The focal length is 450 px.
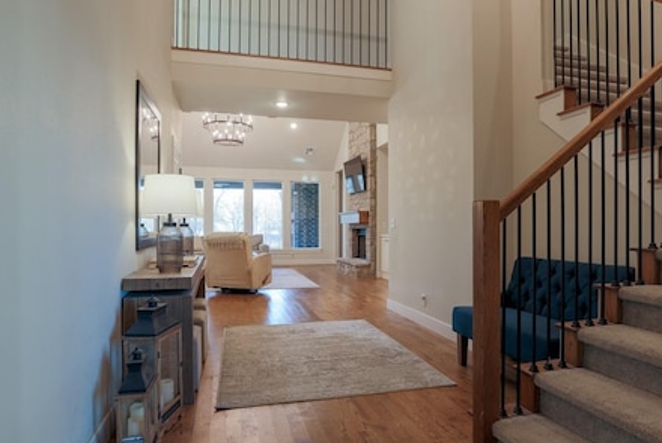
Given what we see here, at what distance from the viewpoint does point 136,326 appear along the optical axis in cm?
229

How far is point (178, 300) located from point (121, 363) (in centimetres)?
44

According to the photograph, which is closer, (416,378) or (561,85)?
(416,378)

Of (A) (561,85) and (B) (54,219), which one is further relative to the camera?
(A) (561,85)

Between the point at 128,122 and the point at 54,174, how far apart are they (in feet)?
4.09

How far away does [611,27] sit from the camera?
182 inches

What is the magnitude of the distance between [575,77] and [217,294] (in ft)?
18.7

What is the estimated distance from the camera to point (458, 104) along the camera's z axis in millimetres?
4017

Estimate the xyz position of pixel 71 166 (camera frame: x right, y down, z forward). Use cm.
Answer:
(-102, -22, 185)

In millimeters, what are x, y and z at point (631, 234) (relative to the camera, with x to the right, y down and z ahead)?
(1975, 85, 2801)

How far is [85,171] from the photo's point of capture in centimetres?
202

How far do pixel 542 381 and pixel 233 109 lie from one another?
17.8 ft

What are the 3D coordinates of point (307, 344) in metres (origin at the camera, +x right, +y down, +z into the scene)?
(-0.20, 1.10, 4.01)

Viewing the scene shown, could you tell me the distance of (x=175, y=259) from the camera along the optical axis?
2.94 metres

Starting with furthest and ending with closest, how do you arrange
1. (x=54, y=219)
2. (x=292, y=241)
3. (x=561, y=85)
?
1. (x=292, y=241)
2. (x=561, y=85)
3. (x=54, y=219)

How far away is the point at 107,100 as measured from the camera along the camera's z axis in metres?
2.37

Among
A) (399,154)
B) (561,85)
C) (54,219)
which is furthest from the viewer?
(399,154)

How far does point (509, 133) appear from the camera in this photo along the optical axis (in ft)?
12.7

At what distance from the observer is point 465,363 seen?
11.0ft

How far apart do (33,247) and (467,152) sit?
326cm

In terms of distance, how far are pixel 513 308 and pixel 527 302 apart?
4.4 inches

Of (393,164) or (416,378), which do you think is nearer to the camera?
(416,378)

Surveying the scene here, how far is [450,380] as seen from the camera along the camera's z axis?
305cm
